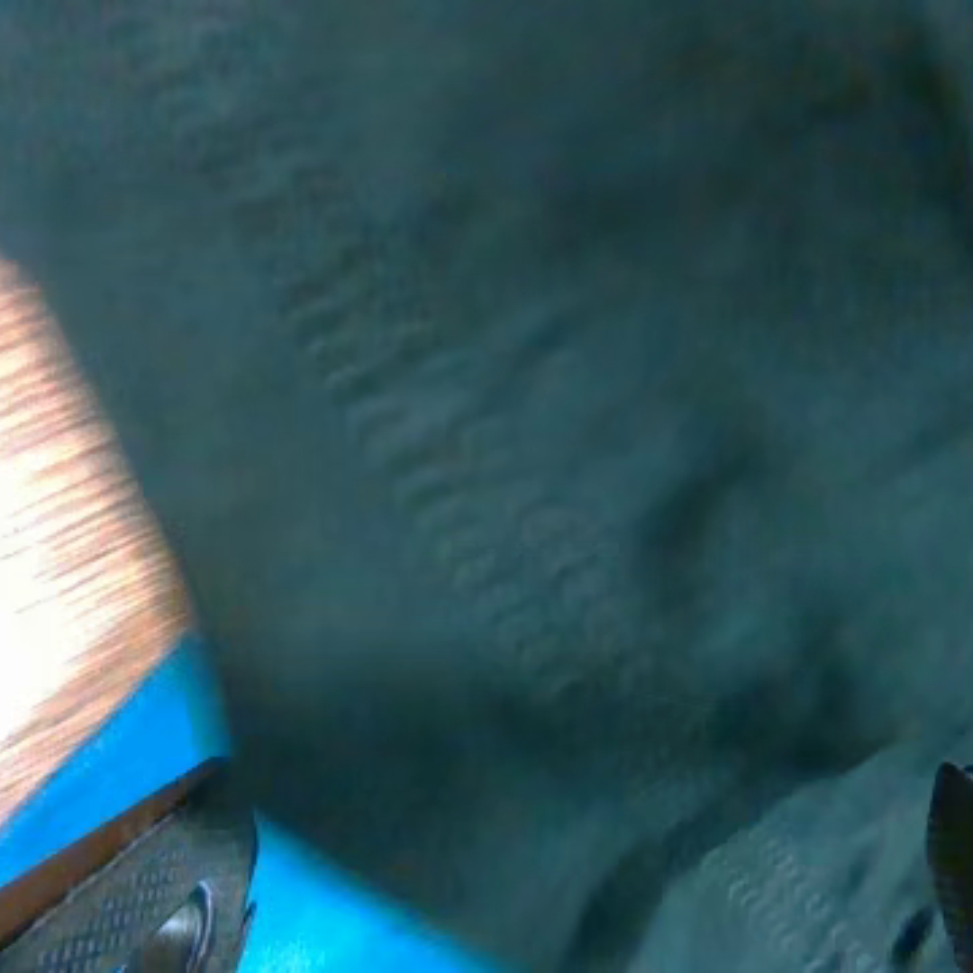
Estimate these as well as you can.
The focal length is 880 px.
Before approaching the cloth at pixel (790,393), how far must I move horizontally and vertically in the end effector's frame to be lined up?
3.0 cm right, 2.3 cm up
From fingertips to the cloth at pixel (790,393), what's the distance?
approx 8.0 cm
